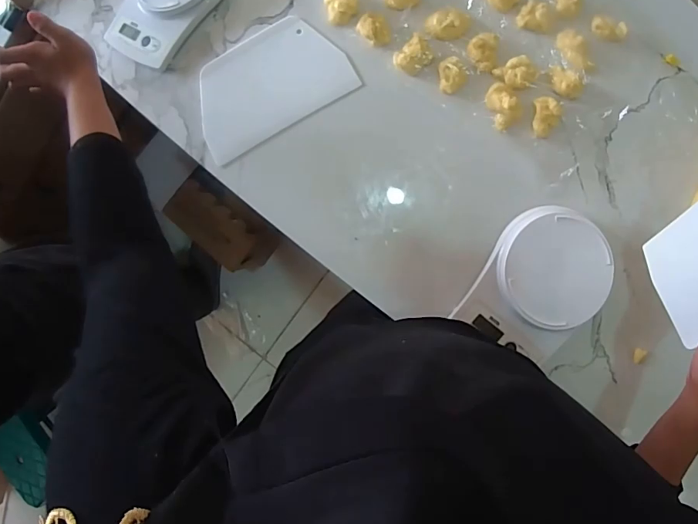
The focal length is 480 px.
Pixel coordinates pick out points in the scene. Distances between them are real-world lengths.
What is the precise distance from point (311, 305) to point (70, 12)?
102.7 cm

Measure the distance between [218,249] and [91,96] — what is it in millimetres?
768

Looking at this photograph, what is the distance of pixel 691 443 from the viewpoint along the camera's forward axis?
30.6 centimetres

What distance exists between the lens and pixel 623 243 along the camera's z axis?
48.8cm

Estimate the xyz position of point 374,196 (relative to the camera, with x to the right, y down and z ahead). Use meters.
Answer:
(0.028, -0.073, 0.528)

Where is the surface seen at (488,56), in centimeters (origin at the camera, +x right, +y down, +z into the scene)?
(15.4, -23.4, 48.6)

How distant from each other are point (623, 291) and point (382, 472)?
1.559ft

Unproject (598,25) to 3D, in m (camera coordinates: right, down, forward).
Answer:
(0.292, -0.286, 0.461)

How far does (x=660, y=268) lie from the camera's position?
0.40 m

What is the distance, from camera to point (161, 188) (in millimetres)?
1143

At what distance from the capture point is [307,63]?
52.1 centimetres

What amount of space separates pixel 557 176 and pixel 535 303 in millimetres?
149

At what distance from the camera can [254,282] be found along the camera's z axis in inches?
55.66

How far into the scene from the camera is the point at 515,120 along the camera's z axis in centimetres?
49.1

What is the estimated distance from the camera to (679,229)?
360 millimetres

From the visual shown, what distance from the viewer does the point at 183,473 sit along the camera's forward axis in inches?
6.25
